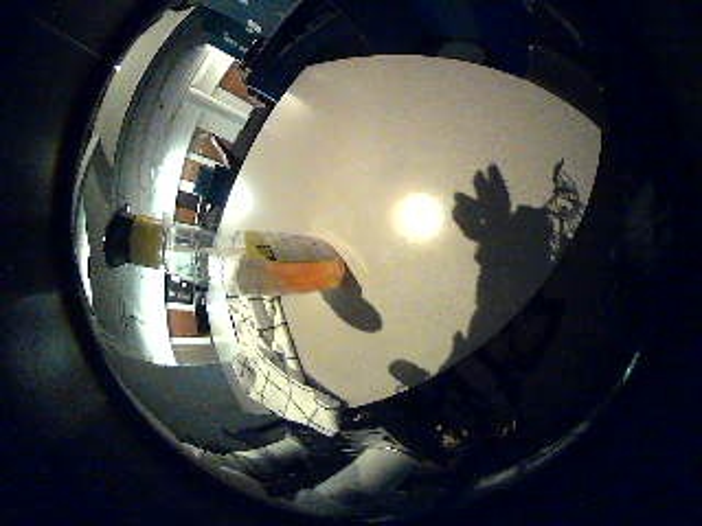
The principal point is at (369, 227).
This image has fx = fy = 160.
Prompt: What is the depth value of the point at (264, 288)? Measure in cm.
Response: 10.2 cm

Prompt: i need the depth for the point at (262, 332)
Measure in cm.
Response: 20.8 cm

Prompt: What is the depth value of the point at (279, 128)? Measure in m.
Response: 0.394 m

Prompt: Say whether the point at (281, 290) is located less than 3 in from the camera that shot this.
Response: no

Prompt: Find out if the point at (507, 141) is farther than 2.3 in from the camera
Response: yes

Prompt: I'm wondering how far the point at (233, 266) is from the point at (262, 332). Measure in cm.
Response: 22.0 cm

